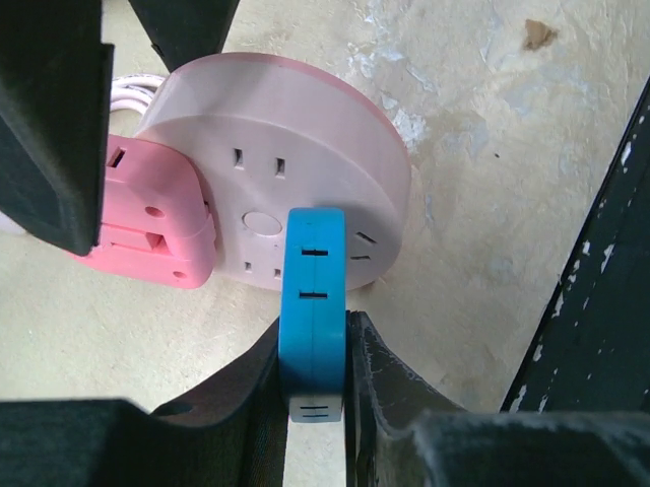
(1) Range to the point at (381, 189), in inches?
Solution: Roughly 5.0 inches
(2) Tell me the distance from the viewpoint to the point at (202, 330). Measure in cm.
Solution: Roughly 22.1 centimetres
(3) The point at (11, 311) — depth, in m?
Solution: Roughly 0.264 metres
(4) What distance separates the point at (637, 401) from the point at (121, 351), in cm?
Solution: Roughly 23.6 centimetres
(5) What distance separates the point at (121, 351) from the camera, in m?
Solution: Roughly 0.233 metres
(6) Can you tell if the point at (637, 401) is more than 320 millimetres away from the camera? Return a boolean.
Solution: False
